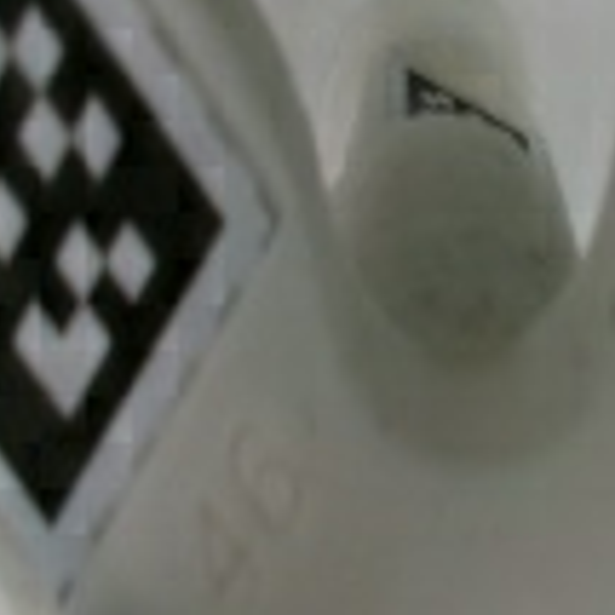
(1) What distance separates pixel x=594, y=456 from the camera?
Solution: 6.2 centimeters.
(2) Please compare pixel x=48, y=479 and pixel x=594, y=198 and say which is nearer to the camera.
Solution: Pixel x=48, y=479.
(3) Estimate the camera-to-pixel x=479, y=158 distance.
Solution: 10.7 centimeters.
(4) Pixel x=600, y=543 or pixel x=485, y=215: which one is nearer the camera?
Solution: Pixel x=600, y=543.
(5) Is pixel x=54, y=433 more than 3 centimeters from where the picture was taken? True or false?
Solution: True.
